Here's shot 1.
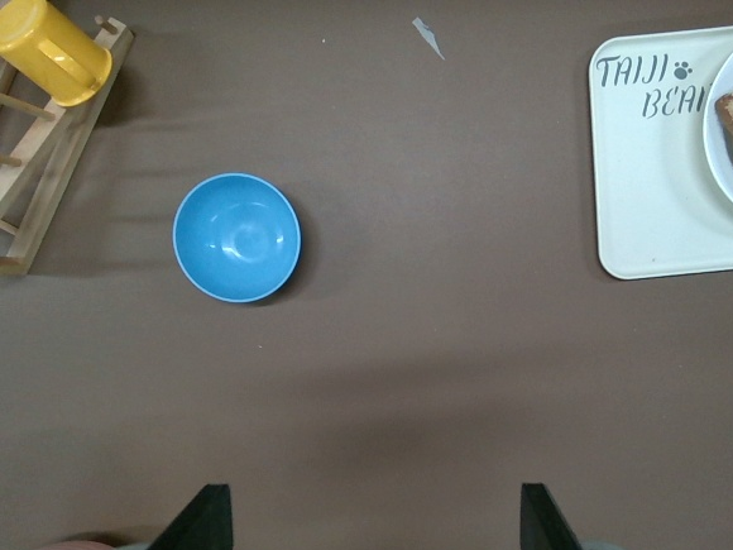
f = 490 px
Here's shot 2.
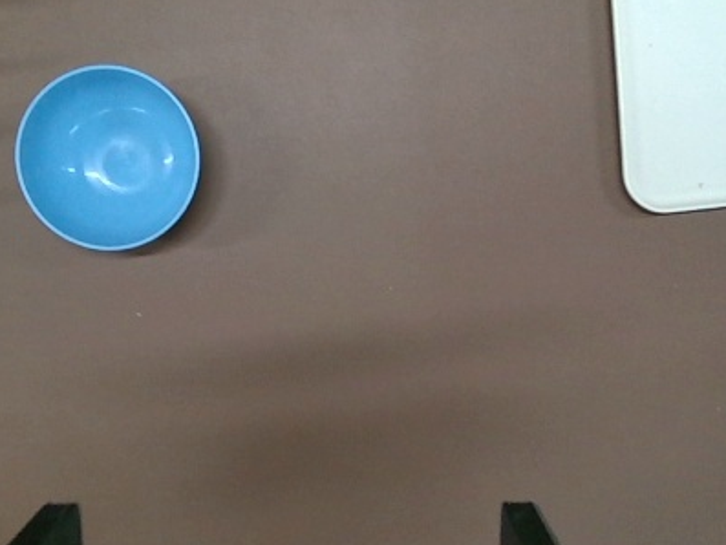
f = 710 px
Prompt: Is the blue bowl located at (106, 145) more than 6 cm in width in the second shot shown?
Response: yes

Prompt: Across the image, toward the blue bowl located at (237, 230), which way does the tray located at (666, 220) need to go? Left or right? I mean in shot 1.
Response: left

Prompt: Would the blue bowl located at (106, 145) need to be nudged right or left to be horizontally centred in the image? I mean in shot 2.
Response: right

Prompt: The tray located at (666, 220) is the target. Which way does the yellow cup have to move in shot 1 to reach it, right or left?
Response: right

